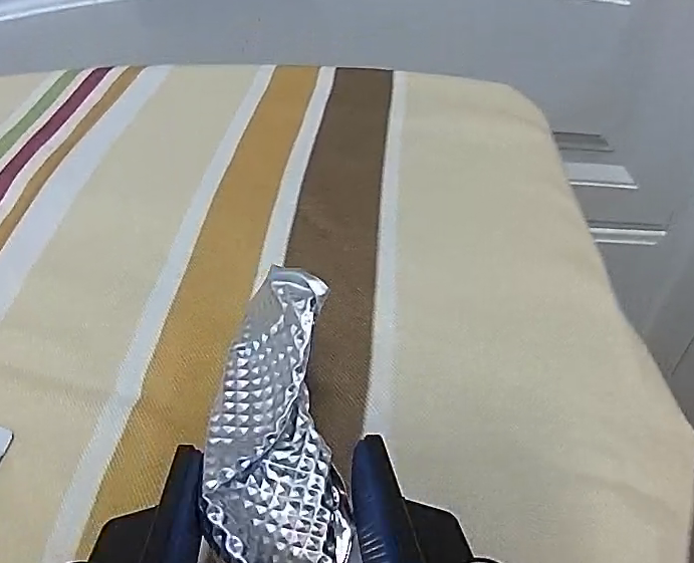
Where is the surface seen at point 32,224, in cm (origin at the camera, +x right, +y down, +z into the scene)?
(-12.2, -2.4, 21.8)

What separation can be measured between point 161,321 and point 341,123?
12.9 cm

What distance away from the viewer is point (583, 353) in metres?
0.174

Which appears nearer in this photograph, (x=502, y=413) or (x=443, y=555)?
(x=443, y=555)

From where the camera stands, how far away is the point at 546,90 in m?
0.438

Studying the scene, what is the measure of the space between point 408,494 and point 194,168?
0.159 m

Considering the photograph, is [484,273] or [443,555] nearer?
[443,555]

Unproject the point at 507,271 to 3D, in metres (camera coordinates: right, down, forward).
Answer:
(0.053, -0.004, 0.198)

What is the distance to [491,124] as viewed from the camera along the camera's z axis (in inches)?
10.57

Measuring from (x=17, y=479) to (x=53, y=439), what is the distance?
1.5cm

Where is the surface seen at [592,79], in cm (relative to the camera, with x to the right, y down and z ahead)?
(19.0, -15.4, 42.9)

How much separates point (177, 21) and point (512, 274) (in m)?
0.318

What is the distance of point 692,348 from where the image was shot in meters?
0.544

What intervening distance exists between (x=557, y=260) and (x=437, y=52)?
0.863 ft

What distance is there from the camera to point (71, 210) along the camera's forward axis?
8.81 inches

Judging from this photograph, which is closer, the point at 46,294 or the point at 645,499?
the point at 645,499

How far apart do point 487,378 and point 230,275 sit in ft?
0.284

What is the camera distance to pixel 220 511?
0.107 m

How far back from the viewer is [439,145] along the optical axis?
0.254 m

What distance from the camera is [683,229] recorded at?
0.527 m

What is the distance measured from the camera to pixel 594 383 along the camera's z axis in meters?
0.166

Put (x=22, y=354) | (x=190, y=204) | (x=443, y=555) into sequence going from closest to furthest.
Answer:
1. (x=443, y=555)
2. (x=22, y=354)
3. (x=190, y=204)

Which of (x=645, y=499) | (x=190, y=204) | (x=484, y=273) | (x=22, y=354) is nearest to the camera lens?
(x=645, y=499)
